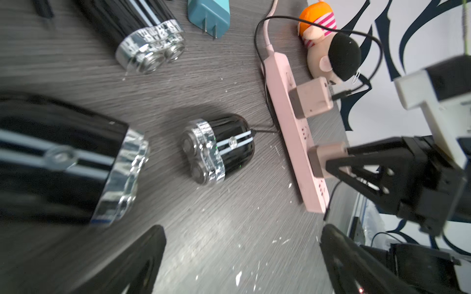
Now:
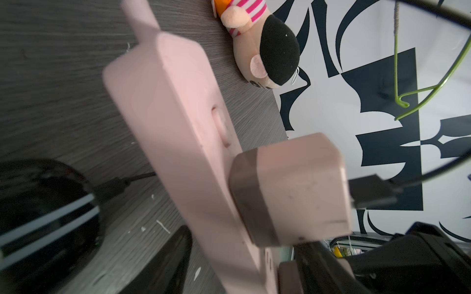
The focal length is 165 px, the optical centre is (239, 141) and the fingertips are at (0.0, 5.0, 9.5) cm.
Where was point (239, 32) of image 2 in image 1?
[313, 43]
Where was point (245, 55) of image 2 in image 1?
[316, 58]
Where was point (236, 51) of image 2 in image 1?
[309, 57]
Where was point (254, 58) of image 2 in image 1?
[323, 58]
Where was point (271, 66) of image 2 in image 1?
[336, 63]
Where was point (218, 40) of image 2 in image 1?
[299, 54]
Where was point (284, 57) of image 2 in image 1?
[347, 57]
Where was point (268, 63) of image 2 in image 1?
[333, 61]
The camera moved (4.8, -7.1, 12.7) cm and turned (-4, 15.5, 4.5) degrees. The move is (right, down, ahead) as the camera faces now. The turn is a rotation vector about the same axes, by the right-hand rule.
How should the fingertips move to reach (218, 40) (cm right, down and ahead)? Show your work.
Same point in image 1: (299, 54)
Lens distortion: small
Corrected for the turn = (299, 54) rotated by (4, -15.5, -4.5) degrees = (246, 41)
Parallax in x = 246 − 218 = 28 px
Pixels from centre = 246 − 239 = 7 px
Depth = (focal length × move right − pixels from centre × move ahead) / parallax = (165 × 4.8 − 7 × 12.7) / 28 = (792 − 88.9) / 28 = 703.1 / 28 = 25.1 cm
Right of the camera ≈ -3.3 cm
Down from the camera ≈ -14.5 cm
Offset = (right, down, depth) − fingertips = (-3.3, -14.5, 25.1) − (0.0, 5.0, 9.5) = (-3.3, -19.5, 15.6) cm
Between the fingers? no
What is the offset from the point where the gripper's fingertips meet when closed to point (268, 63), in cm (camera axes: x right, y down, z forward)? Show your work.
Same point in image 1: (333, 61)
Lens distortion: small, but non-square pixels can throw off triangulation
Depth by eye ≈ 23.9 cm
Right of the camera ≈ 4.1 cm
Down from the camera ≈ -10.6 cm
Offset = (right, down, depth) − fingertips = (4.1, -10.6, 23.9) − (0.0, 5.0, 9.5) = (4.1, -15.6, 14.4) cm
Between the fingers? no
